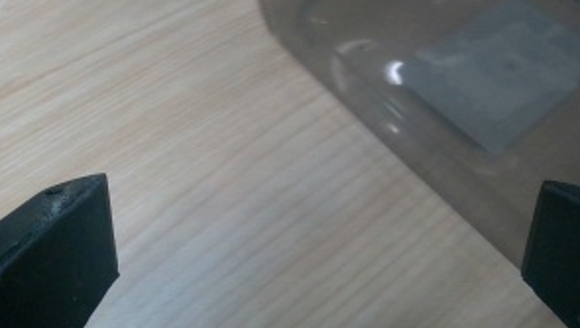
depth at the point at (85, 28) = 20.9 centimeters
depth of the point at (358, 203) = 15.3 centimeters
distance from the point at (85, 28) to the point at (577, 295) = 22.1 centimeters
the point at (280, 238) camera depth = 14.8 centimeters
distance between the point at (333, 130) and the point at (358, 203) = 3.2 centimeters
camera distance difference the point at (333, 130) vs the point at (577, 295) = 9.2 centimeters
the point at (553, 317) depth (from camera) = 13.0 centimeters
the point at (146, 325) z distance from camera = 13.7 centimeters
